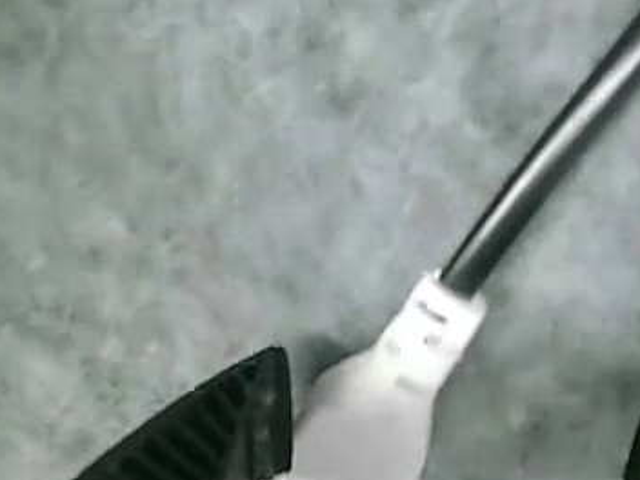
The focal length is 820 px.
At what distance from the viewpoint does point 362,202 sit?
0.379ft

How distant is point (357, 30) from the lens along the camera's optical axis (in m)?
0.104

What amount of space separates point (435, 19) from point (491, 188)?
0.026 metres

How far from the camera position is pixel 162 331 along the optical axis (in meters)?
0.137

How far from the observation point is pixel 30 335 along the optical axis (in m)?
0.138

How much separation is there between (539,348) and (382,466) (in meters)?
0.033

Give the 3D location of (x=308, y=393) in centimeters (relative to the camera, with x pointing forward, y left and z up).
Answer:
(13.8, 0.2, -2.6)

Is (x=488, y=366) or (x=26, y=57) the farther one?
(x=488, y=366)

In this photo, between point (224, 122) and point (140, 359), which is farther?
point (140, 359)

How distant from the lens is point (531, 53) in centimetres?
10.1

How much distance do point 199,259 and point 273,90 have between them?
0.110ft

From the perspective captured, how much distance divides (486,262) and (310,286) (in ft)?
0.093

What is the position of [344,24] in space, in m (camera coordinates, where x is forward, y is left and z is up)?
(0.102, -0.003, 0.027)

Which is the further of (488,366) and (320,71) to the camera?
(488,366)

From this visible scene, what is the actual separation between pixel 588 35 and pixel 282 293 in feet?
0.196

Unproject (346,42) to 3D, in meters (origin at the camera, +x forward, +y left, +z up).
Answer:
(0.103, -0.003, 0.025)

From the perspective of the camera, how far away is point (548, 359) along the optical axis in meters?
0.130

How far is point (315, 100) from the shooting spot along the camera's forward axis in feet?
0.352

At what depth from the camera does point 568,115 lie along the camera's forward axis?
0.347 ft

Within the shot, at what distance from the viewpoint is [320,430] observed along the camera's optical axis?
5.40 inches

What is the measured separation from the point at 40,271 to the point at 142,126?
34 millimetres
